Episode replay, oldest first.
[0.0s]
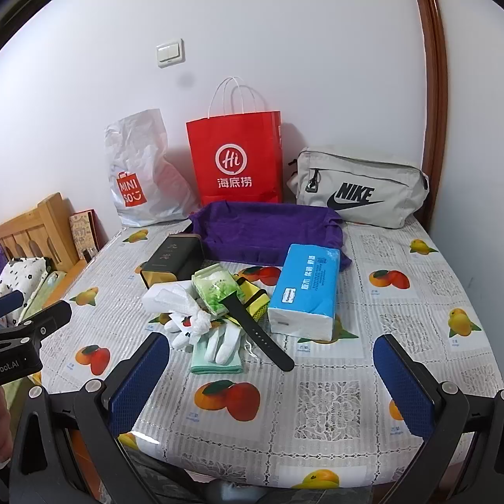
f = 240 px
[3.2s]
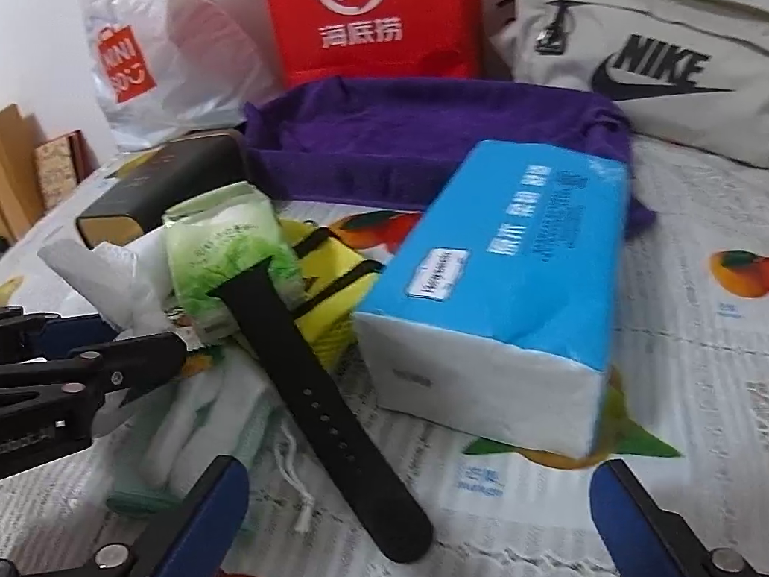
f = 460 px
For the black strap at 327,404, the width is 2.0 cm.
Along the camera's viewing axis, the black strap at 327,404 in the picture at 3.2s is 17.2 cm out.
